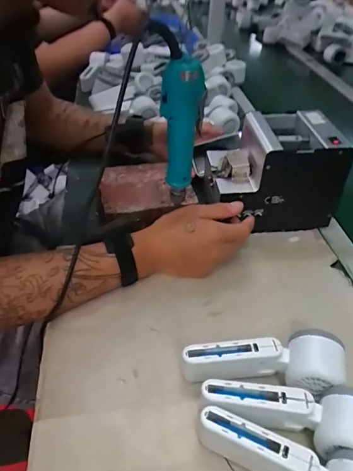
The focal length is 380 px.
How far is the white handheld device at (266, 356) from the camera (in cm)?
39.7
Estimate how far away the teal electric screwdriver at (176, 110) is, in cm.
45.0
